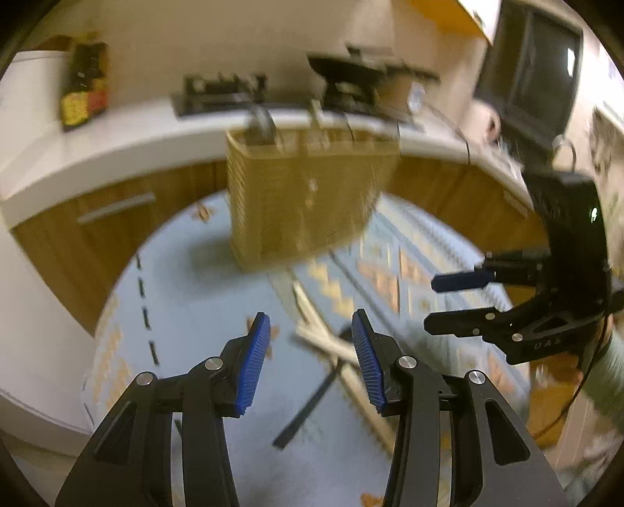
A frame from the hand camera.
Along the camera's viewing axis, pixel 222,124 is 297 mm out.
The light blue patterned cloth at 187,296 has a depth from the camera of 232 mm.
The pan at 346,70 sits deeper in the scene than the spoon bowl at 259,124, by 354 mm.
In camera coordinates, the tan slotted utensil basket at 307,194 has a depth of 219 mm.
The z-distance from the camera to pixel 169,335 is 198 mm.
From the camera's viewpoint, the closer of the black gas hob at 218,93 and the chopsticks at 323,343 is the chopsticks.
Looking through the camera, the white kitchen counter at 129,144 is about 225 mm away.
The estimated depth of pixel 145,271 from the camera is 239 mm.
